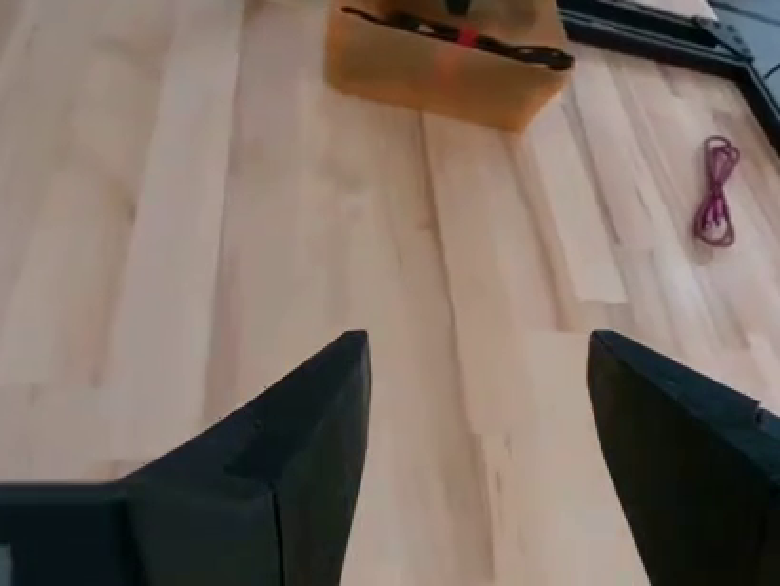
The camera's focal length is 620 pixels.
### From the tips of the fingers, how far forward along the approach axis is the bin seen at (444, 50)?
0.350 metres

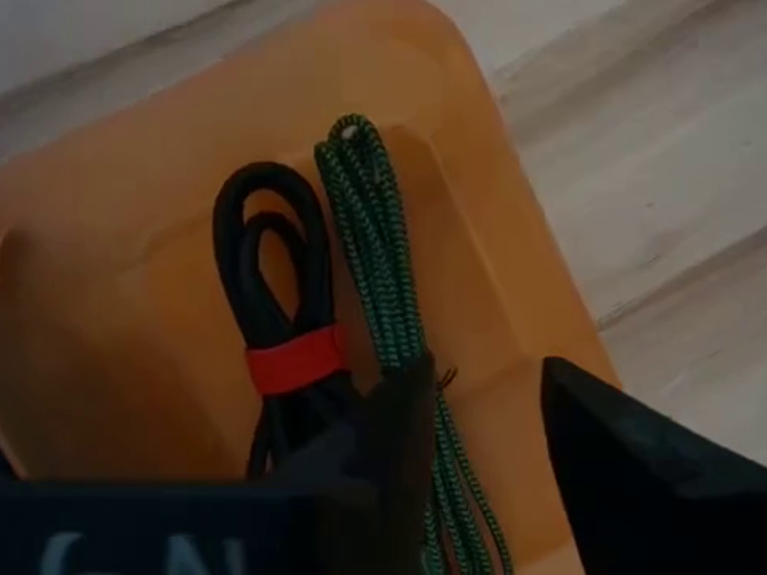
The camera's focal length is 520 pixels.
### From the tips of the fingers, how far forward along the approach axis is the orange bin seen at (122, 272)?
0.065 metres

